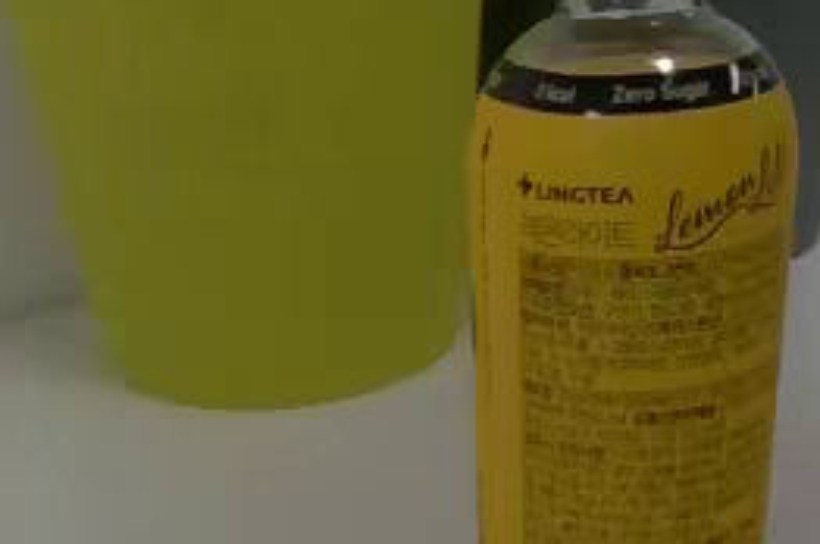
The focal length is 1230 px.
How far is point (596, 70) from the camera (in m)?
0.216
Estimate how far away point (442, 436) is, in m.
0.457
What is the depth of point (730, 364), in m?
0.233
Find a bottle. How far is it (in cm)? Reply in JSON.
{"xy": [630, 357], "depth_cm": 22.9}
